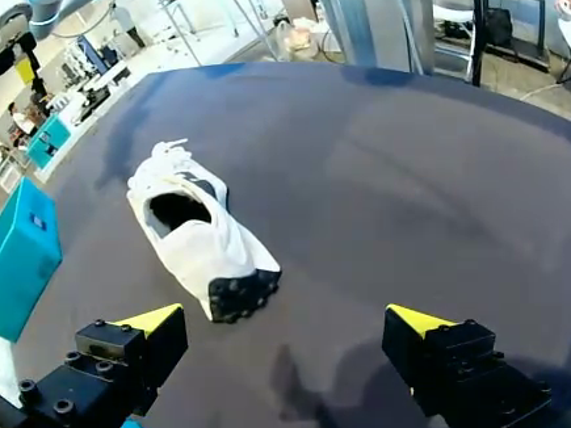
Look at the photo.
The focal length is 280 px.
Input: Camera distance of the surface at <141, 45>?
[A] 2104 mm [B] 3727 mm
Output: B
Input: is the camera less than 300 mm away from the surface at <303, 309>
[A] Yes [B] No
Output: A
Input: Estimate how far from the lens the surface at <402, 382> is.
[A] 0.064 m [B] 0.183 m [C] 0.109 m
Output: B
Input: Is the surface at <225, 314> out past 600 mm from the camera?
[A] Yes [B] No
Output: B
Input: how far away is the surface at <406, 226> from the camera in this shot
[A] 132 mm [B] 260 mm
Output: B
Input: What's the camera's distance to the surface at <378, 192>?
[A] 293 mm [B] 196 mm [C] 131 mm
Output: A
